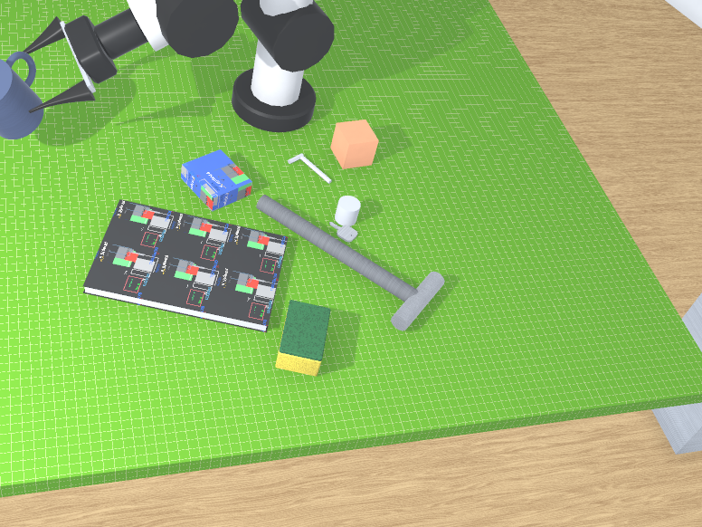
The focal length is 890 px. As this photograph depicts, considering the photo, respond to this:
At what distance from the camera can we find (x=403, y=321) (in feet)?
4.08

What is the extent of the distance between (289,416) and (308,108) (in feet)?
1.90

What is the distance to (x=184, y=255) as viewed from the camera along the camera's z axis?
1250 millimetres

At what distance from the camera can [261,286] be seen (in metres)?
1.24

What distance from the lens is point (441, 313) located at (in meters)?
1.29

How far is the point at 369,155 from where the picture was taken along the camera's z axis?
1.46 m

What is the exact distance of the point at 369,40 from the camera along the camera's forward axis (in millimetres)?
1722

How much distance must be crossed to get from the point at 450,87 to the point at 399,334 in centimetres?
61.2

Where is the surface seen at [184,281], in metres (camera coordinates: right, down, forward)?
(-0.228, 0.024, 1.220)

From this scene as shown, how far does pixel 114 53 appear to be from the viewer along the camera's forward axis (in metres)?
1.23

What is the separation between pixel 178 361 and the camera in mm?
1150

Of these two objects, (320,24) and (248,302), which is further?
(320,24)

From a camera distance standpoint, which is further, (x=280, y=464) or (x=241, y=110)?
(x=280, y=464)

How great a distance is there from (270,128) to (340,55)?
279 millimetres

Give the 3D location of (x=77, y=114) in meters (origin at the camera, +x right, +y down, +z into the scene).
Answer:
(-0.435, -0.237, 1.419)

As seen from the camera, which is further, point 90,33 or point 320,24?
point 320,24

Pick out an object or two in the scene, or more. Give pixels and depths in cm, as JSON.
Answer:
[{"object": "key", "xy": [345, 232], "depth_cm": 136.0}, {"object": "book", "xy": [188, 265], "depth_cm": 124.0}, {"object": "hammer", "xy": [359, 263], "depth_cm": 129.7}, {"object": "cube", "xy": [354, 144], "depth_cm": 142.5}]

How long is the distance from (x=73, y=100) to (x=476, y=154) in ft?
2.26
